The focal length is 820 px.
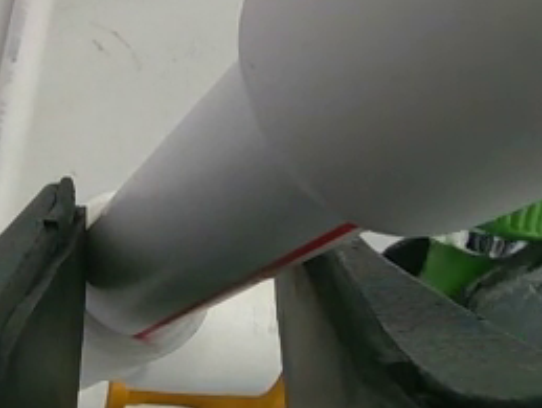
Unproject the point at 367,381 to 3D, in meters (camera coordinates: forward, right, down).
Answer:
(0.077, 0.008, 0.016)

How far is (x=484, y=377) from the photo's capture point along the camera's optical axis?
0.229ft

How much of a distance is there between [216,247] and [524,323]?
14.4 cm

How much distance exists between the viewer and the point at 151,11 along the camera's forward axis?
561 mm

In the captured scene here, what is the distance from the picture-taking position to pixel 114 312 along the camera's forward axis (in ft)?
0.470

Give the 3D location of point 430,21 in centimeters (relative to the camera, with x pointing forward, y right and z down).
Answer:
(6.6, 1.3, -1.5)

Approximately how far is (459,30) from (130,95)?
19.14 inches

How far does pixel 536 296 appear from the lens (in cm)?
22.8

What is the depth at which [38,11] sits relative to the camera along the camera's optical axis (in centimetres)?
51.9

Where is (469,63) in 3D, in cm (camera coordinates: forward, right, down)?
(6.6, 1.6, -1.1)

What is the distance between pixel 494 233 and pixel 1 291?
0.540ft

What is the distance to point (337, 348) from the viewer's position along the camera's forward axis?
9.0 centimetres

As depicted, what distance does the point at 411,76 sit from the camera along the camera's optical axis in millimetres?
70

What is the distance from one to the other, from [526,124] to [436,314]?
1.17 inches

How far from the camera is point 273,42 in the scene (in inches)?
3.27

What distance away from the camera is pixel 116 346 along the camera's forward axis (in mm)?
157
